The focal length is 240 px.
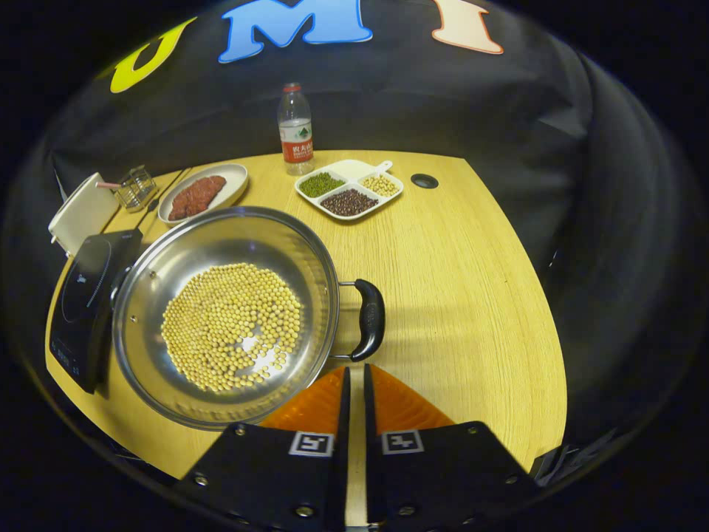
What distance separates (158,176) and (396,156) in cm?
71.6

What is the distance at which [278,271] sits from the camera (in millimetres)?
267

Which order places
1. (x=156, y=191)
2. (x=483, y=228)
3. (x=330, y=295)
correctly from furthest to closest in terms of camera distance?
1. (x=156, y=191)
2. (x=483, y=228)
3. (x=330, y=295)

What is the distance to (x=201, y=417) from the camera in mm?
129

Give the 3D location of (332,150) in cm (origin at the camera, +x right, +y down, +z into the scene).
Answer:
(-5.1, -32.1, 52.6)

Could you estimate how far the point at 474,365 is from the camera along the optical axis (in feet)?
0.702

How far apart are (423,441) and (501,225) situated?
0.402 metres

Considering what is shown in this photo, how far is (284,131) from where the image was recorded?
36.2 centimetres

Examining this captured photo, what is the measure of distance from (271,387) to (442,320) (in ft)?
0.642

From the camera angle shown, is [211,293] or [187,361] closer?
[187,361]

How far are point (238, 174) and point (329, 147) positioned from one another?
22.6 cm

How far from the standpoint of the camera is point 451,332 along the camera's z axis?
241 mm

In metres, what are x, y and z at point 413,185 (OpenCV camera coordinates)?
(0.110, -0.170, 0.420)

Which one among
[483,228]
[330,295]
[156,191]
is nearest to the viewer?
[330,295]

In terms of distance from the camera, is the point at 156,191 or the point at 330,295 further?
the point at 156,191

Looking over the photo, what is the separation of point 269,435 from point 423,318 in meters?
0.220

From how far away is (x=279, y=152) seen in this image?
52.8 cm

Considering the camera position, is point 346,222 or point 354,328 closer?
point 354,328

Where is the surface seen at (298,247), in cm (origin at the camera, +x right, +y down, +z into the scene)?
(-5.7, -2.2, 24.2)

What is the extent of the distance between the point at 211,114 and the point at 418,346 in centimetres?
67.3

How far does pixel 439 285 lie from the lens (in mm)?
281

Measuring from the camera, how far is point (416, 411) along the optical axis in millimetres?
86

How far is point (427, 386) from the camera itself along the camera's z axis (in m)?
0.203
